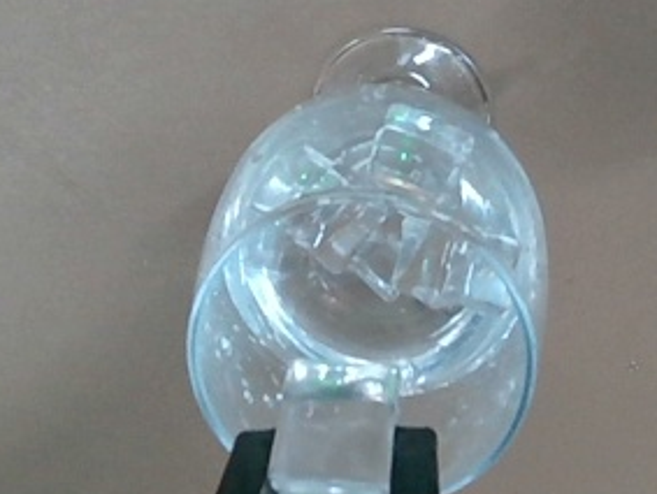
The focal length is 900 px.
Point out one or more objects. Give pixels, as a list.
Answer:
- glass (228, 335)

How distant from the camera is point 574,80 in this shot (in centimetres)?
33.1

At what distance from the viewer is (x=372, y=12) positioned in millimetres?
331

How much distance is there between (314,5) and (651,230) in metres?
0.159

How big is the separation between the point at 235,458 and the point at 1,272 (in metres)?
0.267

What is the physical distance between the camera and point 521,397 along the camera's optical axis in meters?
0.177

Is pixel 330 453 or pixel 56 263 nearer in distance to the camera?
pixel 330 453

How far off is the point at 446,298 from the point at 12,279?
0.859 ft

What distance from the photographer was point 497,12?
32.6cm

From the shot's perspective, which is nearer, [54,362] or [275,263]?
[275,263]

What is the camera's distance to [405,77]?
33.2 centimetres

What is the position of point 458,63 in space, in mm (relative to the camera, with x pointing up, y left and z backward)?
(69, -49, -333)

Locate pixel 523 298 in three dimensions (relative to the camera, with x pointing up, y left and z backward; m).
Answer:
(-0.010, -0.038, -0.175)

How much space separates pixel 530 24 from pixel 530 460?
188mm

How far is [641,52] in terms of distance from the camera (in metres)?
0.324

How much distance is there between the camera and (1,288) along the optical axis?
1.286ft

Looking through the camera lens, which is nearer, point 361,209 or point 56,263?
point 361,209

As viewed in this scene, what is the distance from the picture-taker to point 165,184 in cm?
36.6
